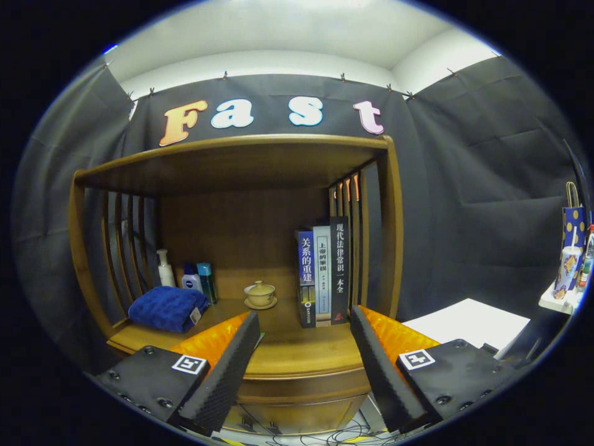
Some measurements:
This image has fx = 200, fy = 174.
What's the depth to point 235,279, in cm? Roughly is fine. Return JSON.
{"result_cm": 59}
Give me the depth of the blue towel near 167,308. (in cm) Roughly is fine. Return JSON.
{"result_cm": 37}
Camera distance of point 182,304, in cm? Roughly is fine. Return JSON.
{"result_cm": 40}
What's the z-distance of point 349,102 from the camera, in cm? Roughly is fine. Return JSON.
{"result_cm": 79}
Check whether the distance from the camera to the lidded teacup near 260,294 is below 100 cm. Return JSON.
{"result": true}
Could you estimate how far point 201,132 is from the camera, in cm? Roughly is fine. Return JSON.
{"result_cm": 77}
